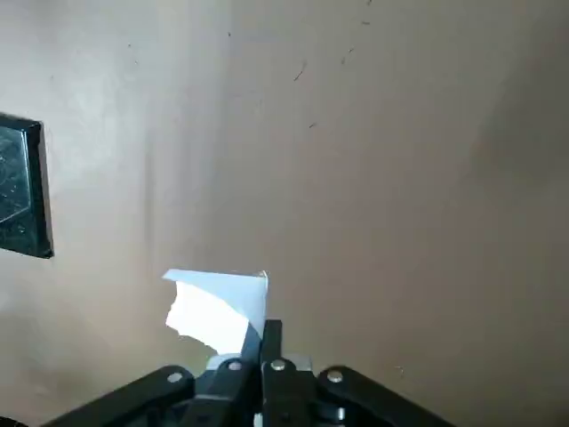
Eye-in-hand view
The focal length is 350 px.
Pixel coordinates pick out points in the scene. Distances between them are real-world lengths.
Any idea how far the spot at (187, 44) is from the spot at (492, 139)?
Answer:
35.7 centimeters.
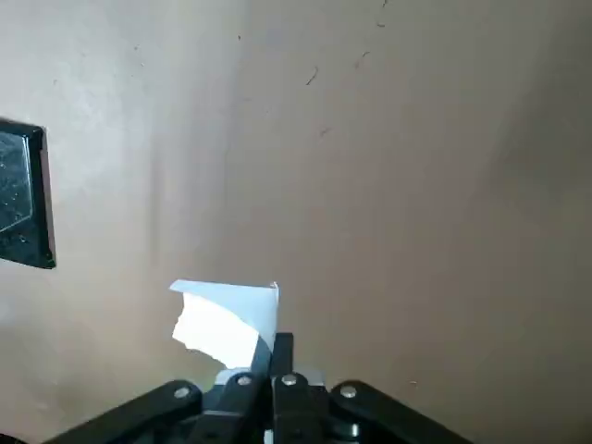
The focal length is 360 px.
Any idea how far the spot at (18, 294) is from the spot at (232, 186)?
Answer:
40.7 centimeters.
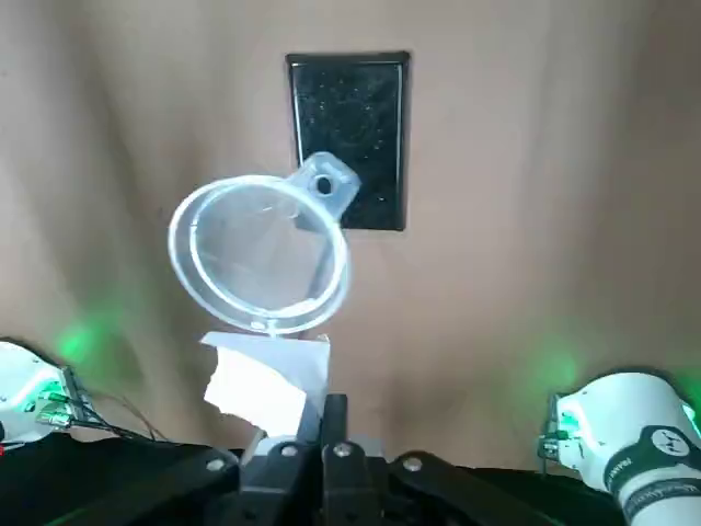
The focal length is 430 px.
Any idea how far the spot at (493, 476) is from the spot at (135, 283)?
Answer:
70.6 centimeters.
